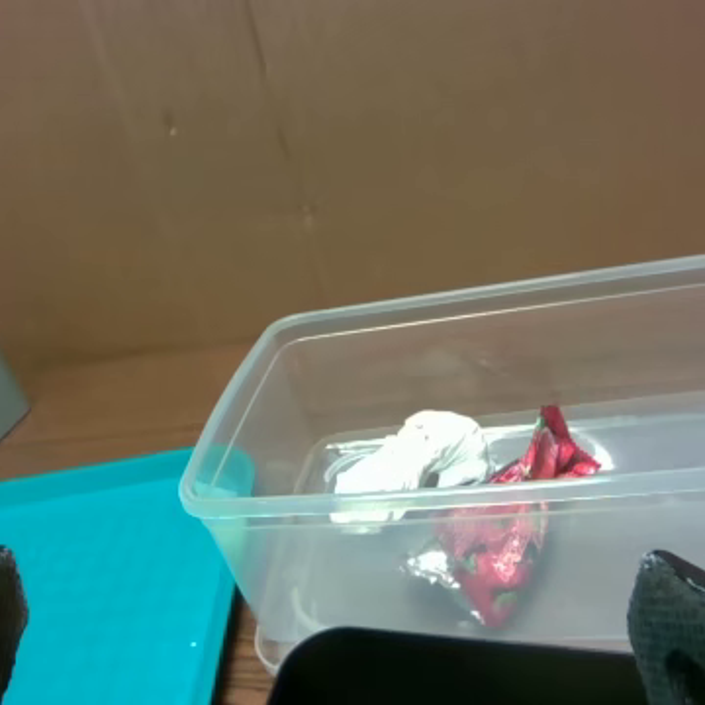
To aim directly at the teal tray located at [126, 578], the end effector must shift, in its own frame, down.
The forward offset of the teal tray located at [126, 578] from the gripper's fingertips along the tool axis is 0.221 m.
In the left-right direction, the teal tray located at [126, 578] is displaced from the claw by 0.122 m to the left.
